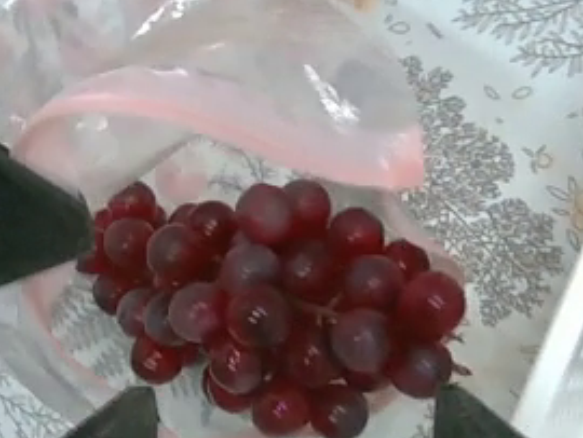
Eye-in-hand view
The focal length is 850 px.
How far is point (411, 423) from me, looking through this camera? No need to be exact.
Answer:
34 centimetres.
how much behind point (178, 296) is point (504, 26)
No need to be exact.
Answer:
7 centimetres.
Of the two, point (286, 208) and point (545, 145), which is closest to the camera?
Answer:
Point (286, 208).
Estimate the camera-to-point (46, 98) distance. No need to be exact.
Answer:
42 centimetres.
